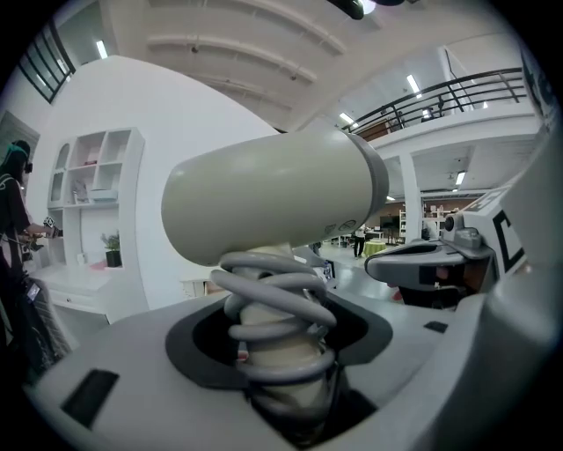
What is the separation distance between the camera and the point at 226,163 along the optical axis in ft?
0.243

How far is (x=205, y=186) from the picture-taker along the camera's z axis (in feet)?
0.233

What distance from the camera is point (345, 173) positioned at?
7.6 cm

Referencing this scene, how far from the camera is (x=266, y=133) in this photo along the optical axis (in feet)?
4.640

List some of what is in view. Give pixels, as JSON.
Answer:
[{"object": "grey cord", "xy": [276, 299]}]

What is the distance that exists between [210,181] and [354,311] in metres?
0.113

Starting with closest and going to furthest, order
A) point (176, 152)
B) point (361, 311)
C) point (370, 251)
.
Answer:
point (361, 311)
point (176, 152)
point (370, 251)

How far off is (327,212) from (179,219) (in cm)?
9.3

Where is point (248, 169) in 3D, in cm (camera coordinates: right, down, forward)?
(-1.9, -3.2, 7.3)

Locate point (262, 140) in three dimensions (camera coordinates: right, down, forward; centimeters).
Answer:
(-1.3, -5.8, 8.2)

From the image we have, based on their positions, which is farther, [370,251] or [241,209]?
[370,251]

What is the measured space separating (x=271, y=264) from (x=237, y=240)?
2.5 centimetres

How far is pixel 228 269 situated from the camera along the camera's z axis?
3.15 inches

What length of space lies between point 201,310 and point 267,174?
0.091 metres

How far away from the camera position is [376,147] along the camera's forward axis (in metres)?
2.486

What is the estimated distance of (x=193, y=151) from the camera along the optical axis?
39.82 inches

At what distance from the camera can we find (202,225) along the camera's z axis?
0.073m

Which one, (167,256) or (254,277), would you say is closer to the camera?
(254,277)
